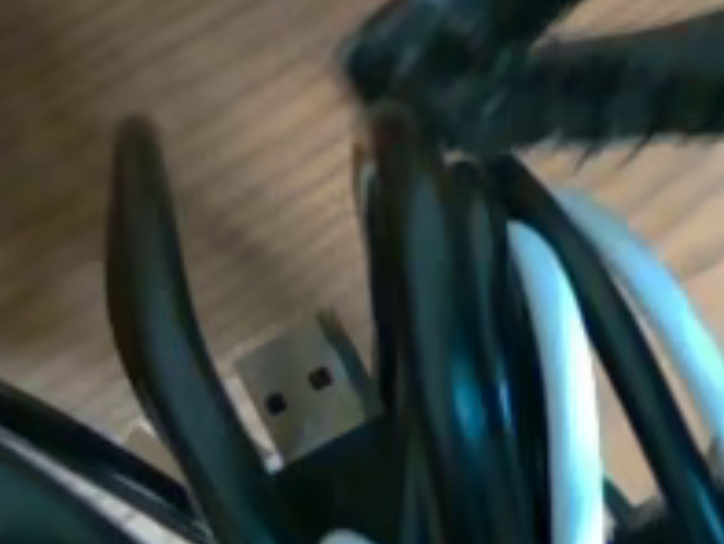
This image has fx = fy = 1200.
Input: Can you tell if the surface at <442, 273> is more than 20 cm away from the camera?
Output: No.
